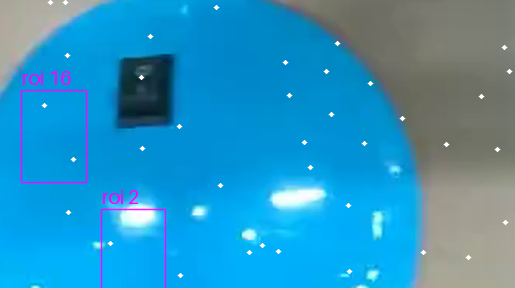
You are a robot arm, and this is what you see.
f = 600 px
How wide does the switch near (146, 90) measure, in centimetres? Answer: 1.4 cm.
